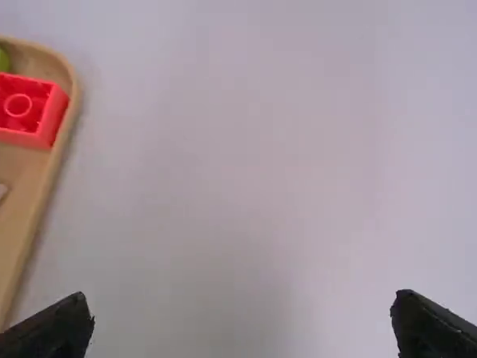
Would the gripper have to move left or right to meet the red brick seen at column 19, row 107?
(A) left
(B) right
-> (A) left
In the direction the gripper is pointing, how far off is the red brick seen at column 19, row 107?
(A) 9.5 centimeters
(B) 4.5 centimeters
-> (A) 9.5 centimeters
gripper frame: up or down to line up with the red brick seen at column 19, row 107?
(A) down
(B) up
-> (B) up
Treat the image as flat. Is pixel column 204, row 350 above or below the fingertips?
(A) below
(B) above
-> (A) below
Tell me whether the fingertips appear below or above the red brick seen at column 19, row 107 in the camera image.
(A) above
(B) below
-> (B) below
